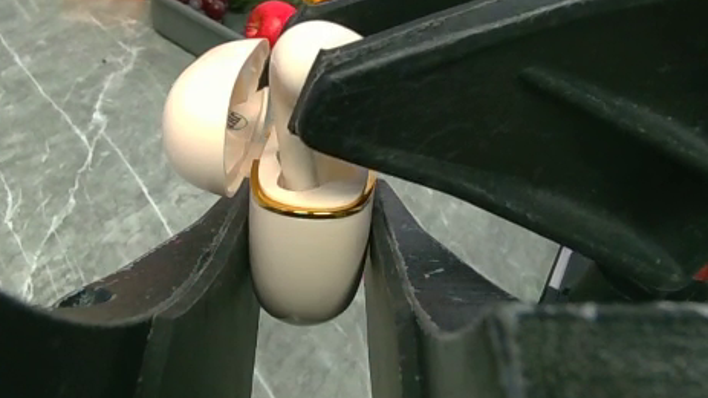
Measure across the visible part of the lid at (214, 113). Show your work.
Physical size ≈ 2.8 cm
Opposite edges: (208, 191), (220, 44)
Apparent size = √((220 - 208)² + (191 - 44)²) = 147 px
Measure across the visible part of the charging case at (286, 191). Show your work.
Physical size ≈ 5.2 cm
Opposite edges: (201, 57), (352, 294)
Apparent size = √((352 - 201)² + (294 - 57)²) = 281 px
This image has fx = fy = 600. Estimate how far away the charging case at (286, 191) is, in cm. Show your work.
Depth = focal length × physical size / apparent size = 600 × 5.2 / 281 = 11.1 cm
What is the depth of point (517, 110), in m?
0.094
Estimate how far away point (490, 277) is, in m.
0.550
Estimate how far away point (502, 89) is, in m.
0.091
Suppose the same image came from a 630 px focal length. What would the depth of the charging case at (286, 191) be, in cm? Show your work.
Depth = focal length × physical size / apparent size = 630 × 5.2 / 281 = 11.7 cm
